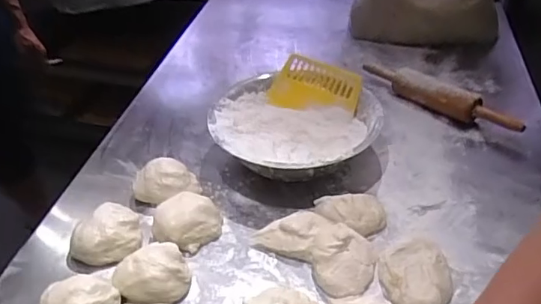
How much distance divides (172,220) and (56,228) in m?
0.190

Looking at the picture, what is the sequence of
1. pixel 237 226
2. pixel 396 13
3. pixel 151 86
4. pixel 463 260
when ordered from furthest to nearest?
pixel 396 13
pixel 151 86
pixel 237 226
pixel 463 260

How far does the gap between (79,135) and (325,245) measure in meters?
1.530

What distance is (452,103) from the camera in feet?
3.176

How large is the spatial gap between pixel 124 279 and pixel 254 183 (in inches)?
11.37

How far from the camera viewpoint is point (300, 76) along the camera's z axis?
38.78 inches

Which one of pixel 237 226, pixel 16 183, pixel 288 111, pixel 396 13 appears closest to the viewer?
pixel 237 226

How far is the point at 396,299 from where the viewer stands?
656 mm

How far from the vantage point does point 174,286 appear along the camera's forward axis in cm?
67.2

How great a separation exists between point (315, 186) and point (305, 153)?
0.185ft

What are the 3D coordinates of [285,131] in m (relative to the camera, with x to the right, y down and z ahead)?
(0.025, -0.036, 0.908)

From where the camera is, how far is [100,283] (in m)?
0.653

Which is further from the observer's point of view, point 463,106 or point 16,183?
point 16,183

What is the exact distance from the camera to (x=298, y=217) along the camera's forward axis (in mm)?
752

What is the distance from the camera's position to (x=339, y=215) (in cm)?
75.5

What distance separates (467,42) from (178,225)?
0.831 m

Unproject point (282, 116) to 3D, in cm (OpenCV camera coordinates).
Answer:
(2.2, -6.4, 93.4)

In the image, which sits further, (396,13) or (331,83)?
(396,13)

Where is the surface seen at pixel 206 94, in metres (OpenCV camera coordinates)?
(-0.136, -0.122, 1.114)

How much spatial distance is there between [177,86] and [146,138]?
18.2 centimetres

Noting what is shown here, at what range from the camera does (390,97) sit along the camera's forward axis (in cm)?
106.2

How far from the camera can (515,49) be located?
114.8 cm
